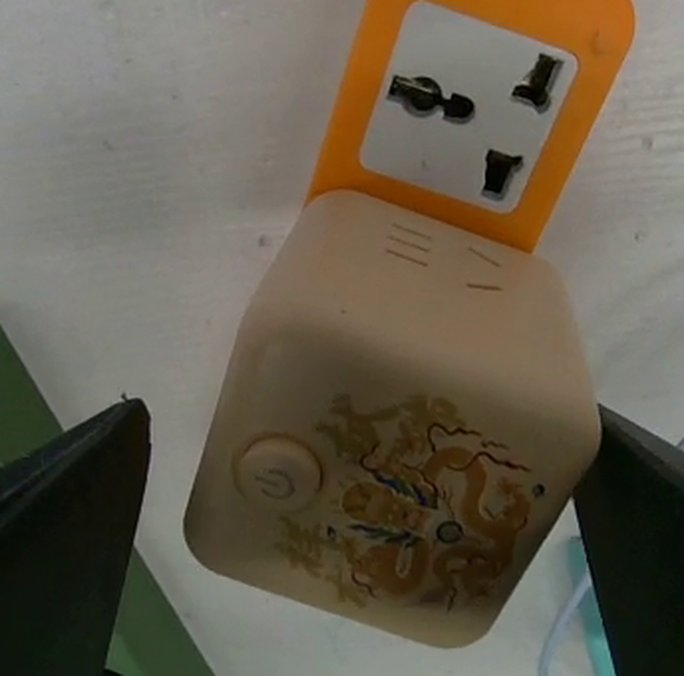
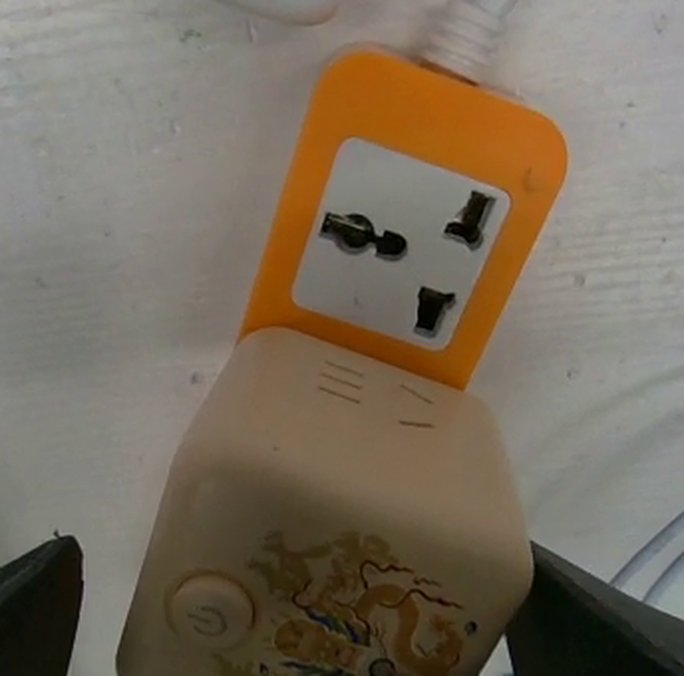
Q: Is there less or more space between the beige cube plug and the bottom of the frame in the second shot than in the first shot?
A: less
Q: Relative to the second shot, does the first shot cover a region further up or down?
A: down
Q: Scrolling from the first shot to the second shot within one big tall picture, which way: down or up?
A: up
